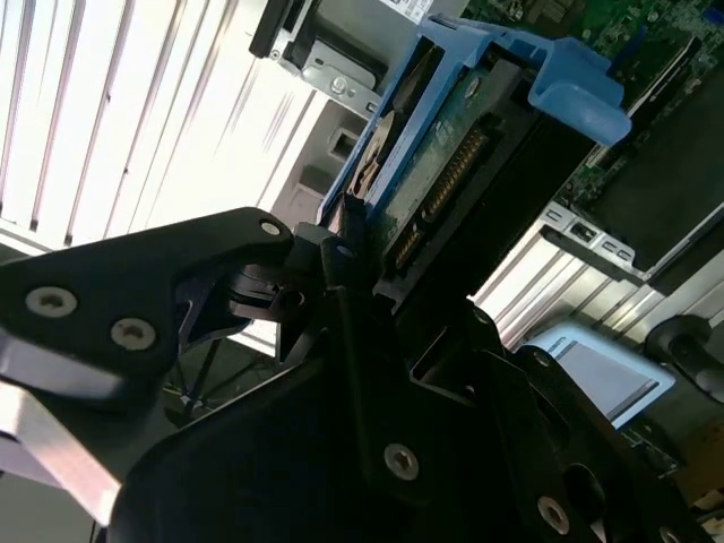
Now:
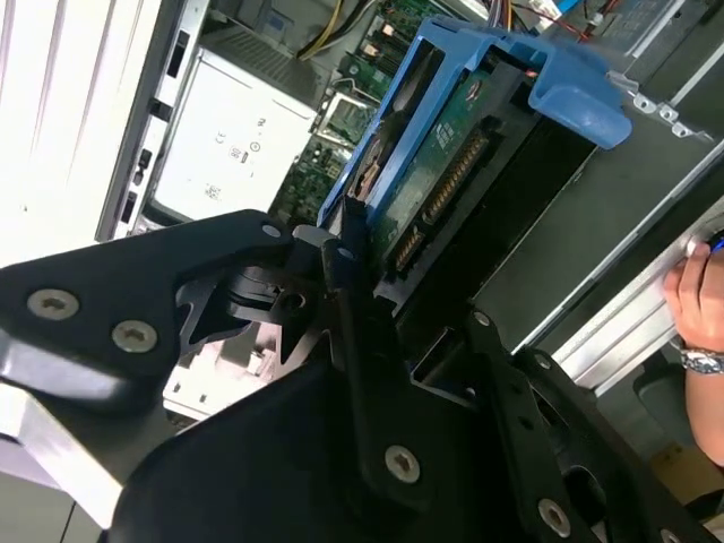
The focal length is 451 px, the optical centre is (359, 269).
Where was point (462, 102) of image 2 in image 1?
moved
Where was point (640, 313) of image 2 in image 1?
out of view
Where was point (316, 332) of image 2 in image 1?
on the gripper
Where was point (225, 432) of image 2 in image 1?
on the gripper
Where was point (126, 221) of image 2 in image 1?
[289, 28]
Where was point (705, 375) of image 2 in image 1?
out of view
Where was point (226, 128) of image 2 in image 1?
out of view
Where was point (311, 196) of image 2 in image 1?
hidden
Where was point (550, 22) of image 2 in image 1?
out of view
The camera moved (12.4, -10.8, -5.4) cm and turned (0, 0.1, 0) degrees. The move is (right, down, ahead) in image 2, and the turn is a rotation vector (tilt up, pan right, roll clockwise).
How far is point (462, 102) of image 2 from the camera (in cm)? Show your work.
Same point in image 1: it moved, so can't triangulate
Estimated depth ≈ 12.1 cm
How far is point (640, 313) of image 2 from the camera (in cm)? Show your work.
Same point in image 1: out of view, so can't triangulate
Estimated depth ≈ 56.9 cm
